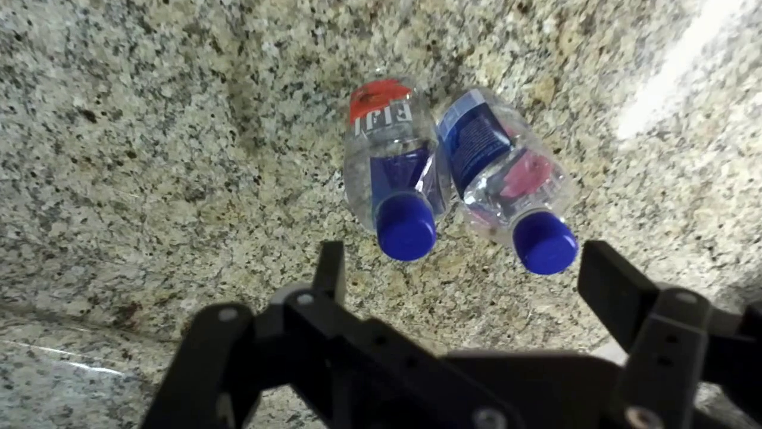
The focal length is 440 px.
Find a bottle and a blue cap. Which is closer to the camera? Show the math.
Bottle: at (517, 189), depth ≈ 25.6 cm
Blue cap: at (546, 245), depth ≈ 23.0 cm
Comparison: 23.0 < 25.6
Closer: blue cap
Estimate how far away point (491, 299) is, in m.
0.50
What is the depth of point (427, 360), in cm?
8.6
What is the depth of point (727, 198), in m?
0.44
